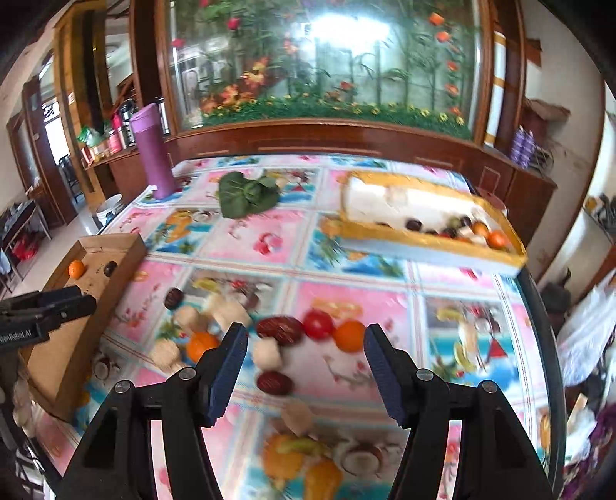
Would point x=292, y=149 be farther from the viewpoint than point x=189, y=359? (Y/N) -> Y
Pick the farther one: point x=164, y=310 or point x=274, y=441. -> point x=164, y=310
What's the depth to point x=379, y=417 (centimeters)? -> 16.3
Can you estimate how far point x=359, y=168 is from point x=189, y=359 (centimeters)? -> 45.8
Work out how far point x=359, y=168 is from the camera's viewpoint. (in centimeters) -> 46.2
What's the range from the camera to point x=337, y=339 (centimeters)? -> 20.3
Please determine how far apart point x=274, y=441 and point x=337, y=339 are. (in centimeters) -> 10.7
